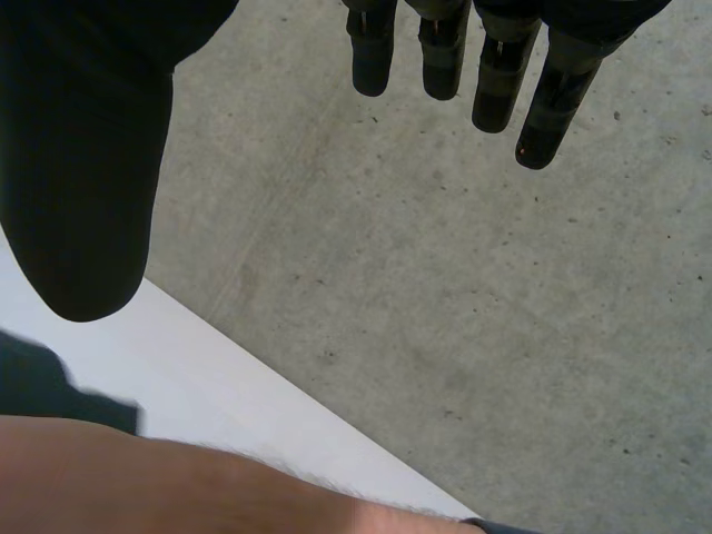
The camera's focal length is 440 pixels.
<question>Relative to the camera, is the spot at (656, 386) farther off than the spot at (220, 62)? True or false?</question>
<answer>false</answer>
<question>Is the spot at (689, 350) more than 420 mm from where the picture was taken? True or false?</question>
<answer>true</answer>
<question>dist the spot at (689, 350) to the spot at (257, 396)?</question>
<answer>603 mm</answer>
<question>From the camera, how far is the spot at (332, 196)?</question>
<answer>687 mm</answer>
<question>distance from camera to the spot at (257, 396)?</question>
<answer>630 mm</answer>
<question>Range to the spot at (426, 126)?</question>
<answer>651 mm</answer>
